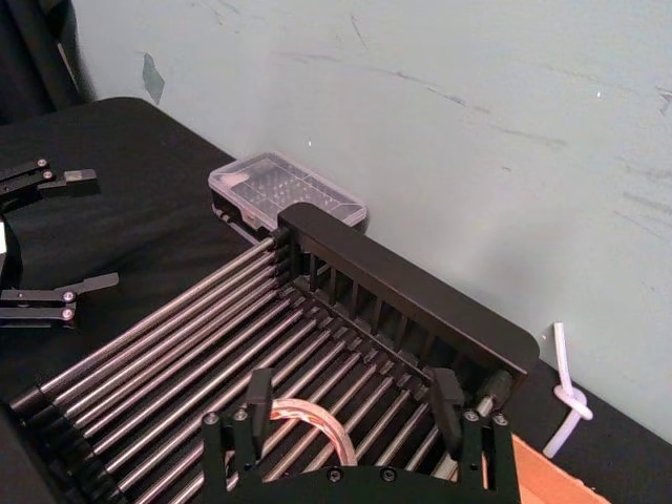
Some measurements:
Query: Which one is closer to the lens, pixel [485, 84] or pixel [494, 224], in this image?
Result: Pixel [485, 84].
Query: I wonder if pixel [291, 33] is further away from the camera than pixel [582, 288].
Result: yes
Query: Say the depth of pixel [386, 134]. Give it in mm.
Result: It's 368 millimeters away.
Query: What's the length of the vector from pixel [386, 134] to pixel [485, 84] in mm?
Result: About 102 millimeters.
Query: Q: distance between pixel [582, 288] and pixel [494, 224] in mm?
Result: Roughly 81 millimeters.
Query: Please give distance of pixel [622, 236] from pixel [356, 405]. Give it in mm.
Result: approx 219 millimeters
Query: How far from the camera would you say pixel [622, 236] is in mm?
Result: Its depth is about 273 millimeters.
